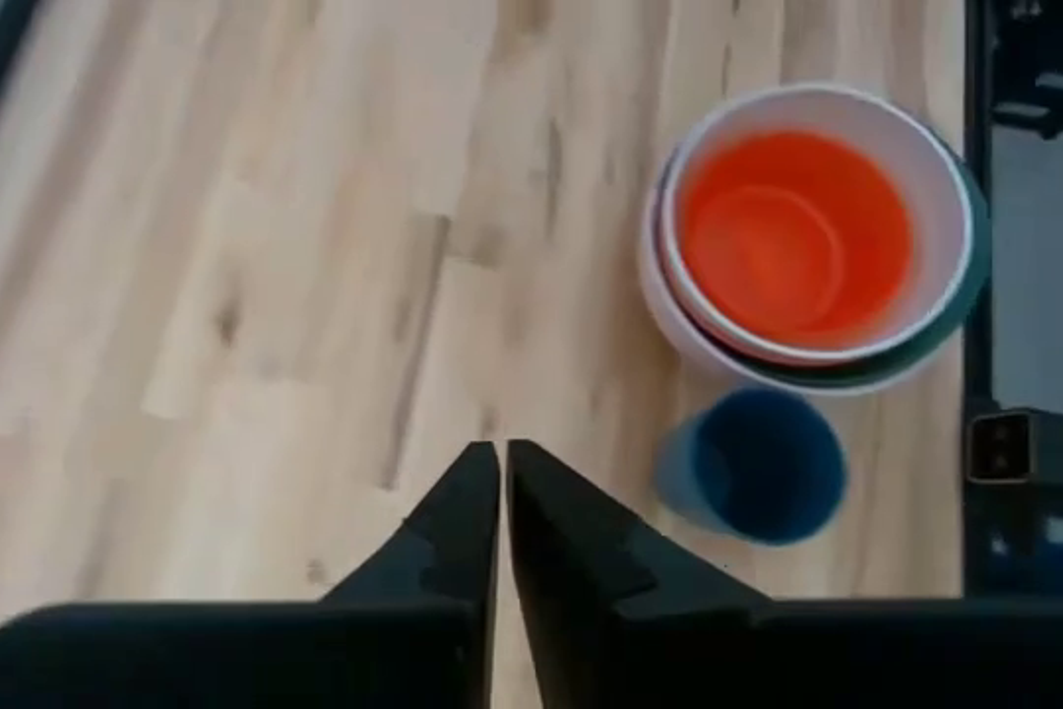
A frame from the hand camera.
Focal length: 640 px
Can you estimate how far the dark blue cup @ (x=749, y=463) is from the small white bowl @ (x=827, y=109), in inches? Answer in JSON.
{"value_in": 8.0}

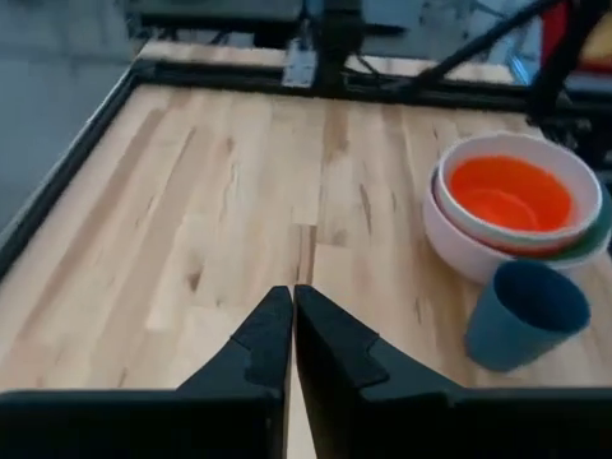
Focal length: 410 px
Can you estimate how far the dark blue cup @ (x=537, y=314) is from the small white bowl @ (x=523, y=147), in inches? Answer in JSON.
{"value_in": 7.5}

